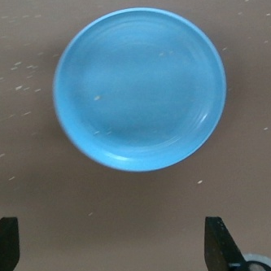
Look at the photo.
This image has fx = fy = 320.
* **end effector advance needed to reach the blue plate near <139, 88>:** 22.4 centimeters.
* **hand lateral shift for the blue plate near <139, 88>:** Right 1.8 centimeters.
